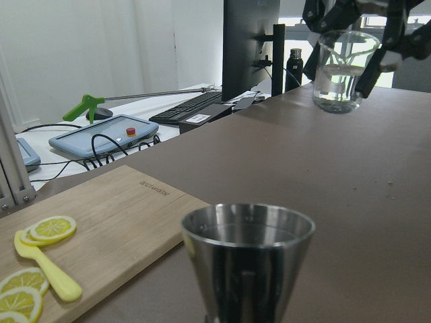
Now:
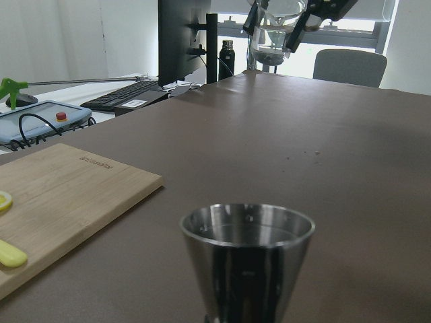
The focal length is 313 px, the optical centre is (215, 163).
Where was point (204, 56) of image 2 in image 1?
[269, 67]
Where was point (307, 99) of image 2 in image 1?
[383, 114]
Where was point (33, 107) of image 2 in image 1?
[108, 121]
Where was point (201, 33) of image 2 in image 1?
[267, 44]
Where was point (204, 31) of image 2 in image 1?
[270, 43]
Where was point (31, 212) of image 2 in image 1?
[91, 241]
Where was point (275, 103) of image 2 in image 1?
[345, 120]
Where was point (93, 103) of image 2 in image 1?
[161, 116]
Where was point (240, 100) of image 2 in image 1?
[306, 116]
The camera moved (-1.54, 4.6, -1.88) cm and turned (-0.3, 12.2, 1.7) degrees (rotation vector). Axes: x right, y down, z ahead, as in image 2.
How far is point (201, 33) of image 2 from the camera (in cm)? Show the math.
Same point in image 1: (267, 44)
Lens distortion: small
Corrected for the turn = (267, 44) rotated by (0.3, -12.2, -1.7) degrees = (196, 43)
Shift in y = 43 - 33 = 10 px
Pixels from centre = 43 - 163 = -120 px
Depth = (focal length * move down - pixels from centre * move ahead) / shift = (313 * 4.6 - (-120) * (-1.88)) / 10 = (1439.8 - 225.6) / 10 = 1214.2 / 10 = 121.4 cm
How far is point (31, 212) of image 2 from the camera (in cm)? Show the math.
Same point in image 1: (91, 241)
Lens distortion: small
Corrected for the turn = (91, 241) rotated by (0.3, -12.2, -1.7) degrees = (8, 253)
Shift in y = 253 - 212 = 41 px
Pixels from centre = 253 - 163 = 90 px
Depth = (focal length * move down - pixels from centre * move ahead) / shift = (313 * 4.6 - 90 * (-1.88)) / 41 = (1439.8 - (-169.2)) / 41 = 1609 / 41 = 39.2 cm
